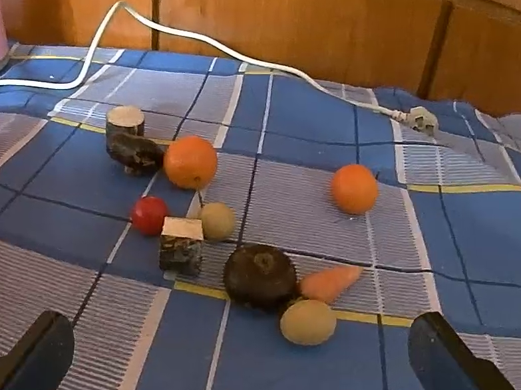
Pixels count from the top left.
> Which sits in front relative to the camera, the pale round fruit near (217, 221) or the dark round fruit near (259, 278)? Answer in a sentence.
Between the pale round fruit near (217, 221) and the dark round fruit near (259, 278), the one closer to the camera is the dark round fruit.
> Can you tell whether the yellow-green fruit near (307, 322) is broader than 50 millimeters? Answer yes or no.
no
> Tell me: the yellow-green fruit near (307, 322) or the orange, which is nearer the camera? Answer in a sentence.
Between the yellow-green fruit near (307, 322) and the orange, the one more in the foreground is the yellow-green fruit.
